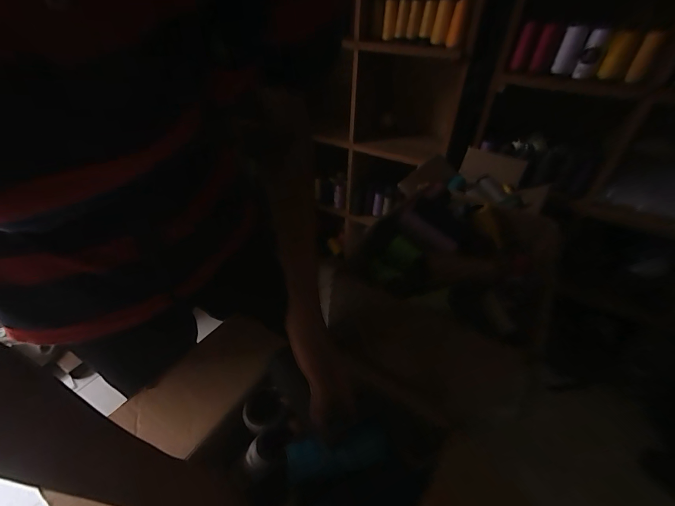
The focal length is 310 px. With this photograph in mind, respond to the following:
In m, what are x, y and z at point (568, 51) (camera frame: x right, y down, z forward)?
(0.546, -0.476, 0.729)

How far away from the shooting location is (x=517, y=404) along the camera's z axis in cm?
126.0

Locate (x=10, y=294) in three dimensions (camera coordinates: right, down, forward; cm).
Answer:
(-32.8, 4.1, 30.9)

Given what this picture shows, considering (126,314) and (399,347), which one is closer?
(126,314)

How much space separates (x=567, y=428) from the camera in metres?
1.117

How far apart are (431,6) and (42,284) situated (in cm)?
103.6

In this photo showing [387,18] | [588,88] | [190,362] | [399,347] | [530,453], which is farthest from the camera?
[530,453]

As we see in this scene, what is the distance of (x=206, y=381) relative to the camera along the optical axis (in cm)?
39.8

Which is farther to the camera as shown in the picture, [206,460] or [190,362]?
[190,362]

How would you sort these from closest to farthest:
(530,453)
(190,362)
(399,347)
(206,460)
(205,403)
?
(206,460)
(205,403)
(190,362)
(399,347)
(530,453)

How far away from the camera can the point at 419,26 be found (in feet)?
2.886

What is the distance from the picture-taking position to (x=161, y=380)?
1.285 feet

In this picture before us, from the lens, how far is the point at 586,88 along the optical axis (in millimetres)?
708

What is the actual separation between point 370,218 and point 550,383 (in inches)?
36.74

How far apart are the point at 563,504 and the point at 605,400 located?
41.3 cm

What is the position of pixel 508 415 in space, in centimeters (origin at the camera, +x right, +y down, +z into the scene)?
(69.3, 65.9, 124.7)

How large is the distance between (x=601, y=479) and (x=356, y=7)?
1724mm

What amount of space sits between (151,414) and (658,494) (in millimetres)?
1380

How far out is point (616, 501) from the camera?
0.998 metres

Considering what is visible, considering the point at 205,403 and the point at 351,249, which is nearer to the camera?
the point at 205,403

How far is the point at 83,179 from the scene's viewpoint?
8.90 inches

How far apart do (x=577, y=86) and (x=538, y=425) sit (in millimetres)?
1183

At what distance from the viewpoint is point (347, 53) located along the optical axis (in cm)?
103.9
